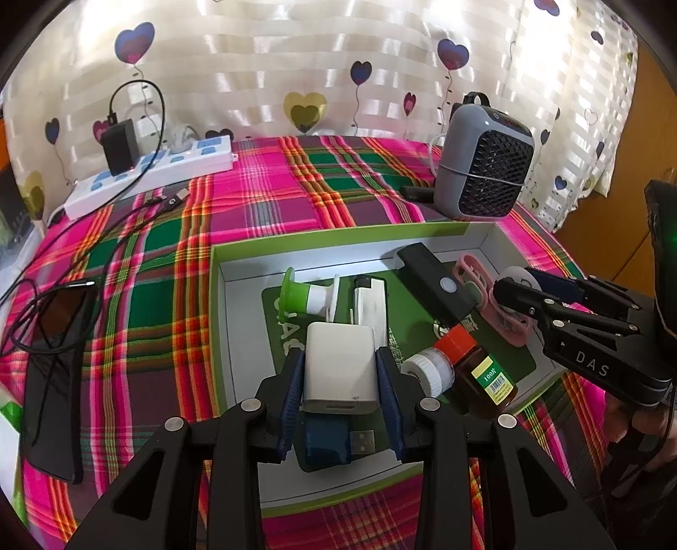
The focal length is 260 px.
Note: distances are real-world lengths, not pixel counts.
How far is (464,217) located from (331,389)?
234 mm

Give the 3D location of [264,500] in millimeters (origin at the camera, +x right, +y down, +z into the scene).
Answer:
(-36, 105, 93)

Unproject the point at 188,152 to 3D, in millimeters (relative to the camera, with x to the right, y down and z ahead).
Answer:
(-191, -173, 260)

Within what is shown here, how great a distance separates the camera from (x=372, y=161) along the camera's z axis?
339 millimetres

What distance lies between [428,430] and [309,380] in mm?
54

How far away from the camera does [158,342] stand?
0.136 meters

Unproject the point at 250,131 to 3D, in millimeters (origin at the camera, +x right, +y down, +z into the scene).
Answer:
(-139, -247, 342)

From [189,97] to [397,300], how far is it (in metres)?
0.387

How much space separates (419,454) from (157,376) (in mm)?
145

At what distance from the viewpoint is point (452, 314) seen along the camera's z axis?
154mm

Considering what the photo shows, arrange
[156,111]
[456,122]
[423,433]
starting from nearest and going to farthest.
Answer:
[423,433] < [456,122] < [156,111]

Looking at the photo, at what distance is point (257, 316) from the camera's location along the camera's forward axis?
0.159m

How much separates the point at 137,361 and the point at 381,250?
0.620ft

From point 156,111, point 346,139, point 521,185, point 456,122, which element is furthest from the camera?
point 346,139

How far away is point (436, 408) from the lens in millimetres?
73

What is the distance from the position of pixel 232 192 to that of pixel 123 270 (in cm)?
13.6

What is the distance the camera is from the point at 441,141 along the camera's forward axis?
1.486 ft

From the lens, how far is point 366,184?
29.0 centimetres

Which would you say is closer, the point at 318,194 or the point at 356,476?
the point at 356,476

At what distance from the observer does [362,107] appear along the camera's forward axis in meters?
0.365

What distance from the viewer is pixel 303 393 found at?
0.102m

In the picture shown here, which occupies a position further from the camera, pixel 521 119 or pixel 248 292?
pixel 521 119

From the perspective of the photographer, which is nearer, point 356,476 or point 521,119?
point 356,476
